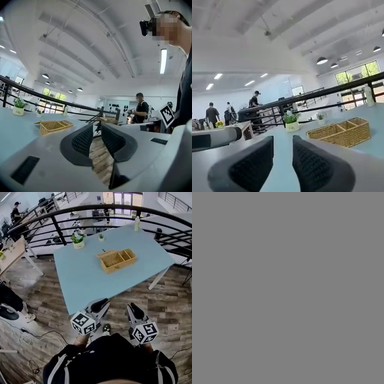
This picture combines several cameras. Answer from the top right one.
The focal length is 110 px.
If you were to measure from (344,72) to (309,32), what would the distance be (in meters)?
3.412

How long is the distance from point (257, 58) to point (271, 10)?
1.662 m

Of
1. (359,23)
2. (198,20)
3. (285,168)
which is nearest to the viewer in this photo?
(285,168)

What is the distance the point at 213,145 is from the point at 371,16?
245.73 inches

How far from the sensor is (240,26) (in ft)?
9.372

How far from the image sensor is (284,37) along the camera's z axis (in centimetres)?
438.2

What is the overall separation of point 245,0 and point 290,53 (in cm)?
345.1

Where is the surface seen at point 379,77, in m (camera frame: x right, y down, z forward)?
(1.017, -0.180, 0.965)

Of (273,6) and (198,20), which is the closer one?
(198,20)

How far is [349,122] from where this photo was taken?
0.531m

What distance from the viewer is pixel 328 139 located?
45.1 cm

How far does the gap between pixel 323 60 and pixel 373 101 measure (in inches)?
155.24

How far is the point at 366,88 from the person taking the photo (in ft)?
2.834

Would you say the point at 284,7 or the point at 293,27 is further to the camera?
the point at 293,27

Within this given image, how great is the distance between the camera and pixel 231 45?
107.75 inches

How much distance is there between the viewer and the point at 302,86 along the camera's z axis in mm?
5652

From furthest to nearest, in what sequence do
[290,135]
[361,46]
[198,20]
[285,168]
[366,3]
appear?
[361,46]
[366,3]
[198,20]
[290,135]
[285,168]

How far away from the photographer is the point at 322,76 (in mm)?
6283

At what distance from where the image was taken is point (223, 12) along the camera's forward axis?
2.040m

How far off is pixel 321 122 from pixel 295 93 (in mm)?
4716

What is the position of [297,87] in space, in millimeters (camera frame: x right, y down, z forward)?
(488, -443, 5629)

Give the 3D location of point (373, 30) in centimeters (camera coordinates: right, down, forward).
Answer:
(459.0, -335.3, 417.2)

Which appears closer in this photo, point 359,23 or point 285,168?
point 285,168
